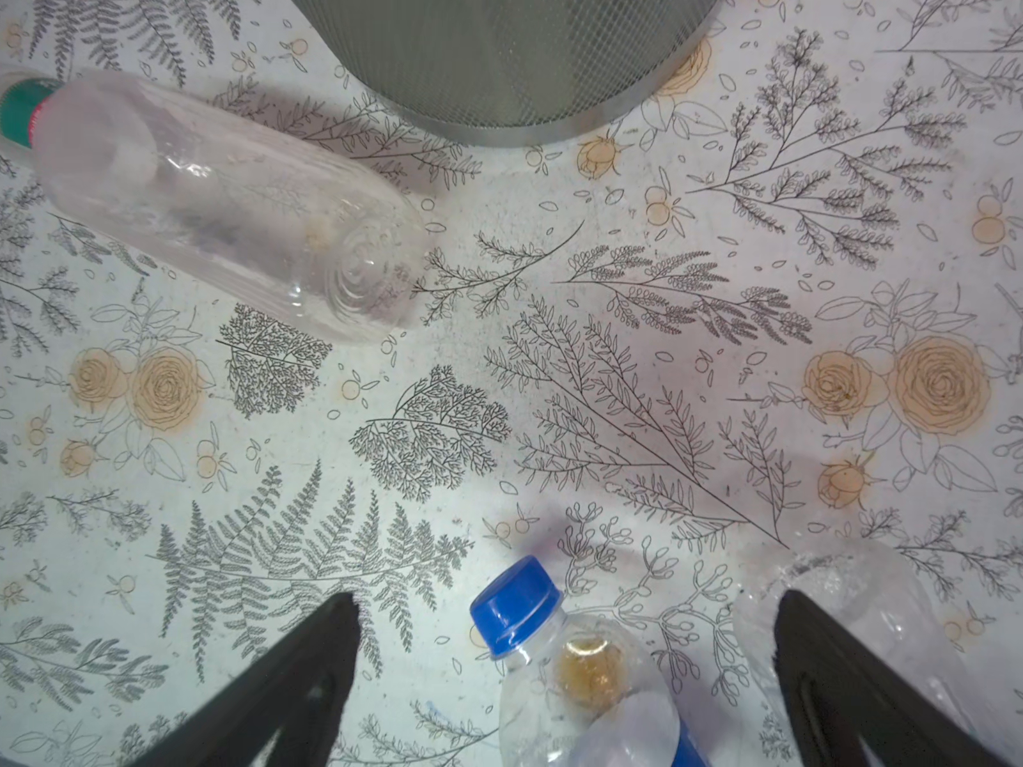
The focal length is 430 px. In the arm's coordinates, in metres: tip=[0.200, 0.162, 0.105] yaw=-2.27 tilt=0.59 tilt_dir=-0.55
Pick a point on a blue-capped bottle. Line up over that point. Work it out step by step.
Blue-capped bottle: at (585, 709)
Where the gripper would land: (590, 526)
Offset right in the image ≈ 0.000 m
Offset up in the image ≈ -0.047 m
Image right, in the arm's axes = (cos(yaw), sin(yaw)) = (cos(-2.27), sin(-2.27)) = (-0.644, -0.765)
Image up, in the arm's axes = (-sin(yaw), cos(yaw)) = (0.765, -0.644)
Move = offset right × image right + offset up × image up = 0.000 × (-0.644, -0.765) + (-0.047) × (0.765, -0.644) = (-0.036, 0.030) m
Goal = tip + move = (0.200, 0.162) + (-0.036, 0.030) = (0.164, 0.192) m
Length of the move = √((-0.036)² + 0.030²) = 0.047 m
Lined up already (within 0.02 m)? 0.047 ≥ 0.02, so no
